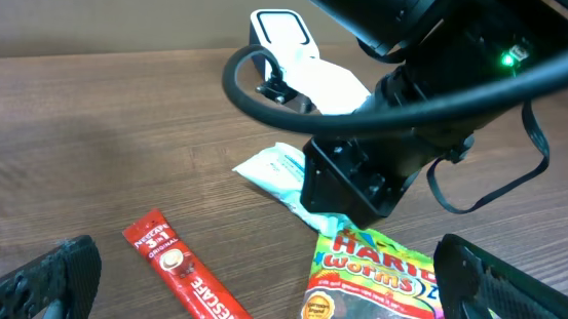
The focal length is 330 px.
am i left of the colourful candy bag @ x=371, y=277
Return a boolean. Answer: true
my fingertips and the red sachet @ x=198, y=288, less than 30 cm apart? Return a boolean. Answer: true
how much further does the gripper need to advance to be level with the colourful candy bag @ x=371, y=277
Answer in cm. Round it. Answer: 10 cm
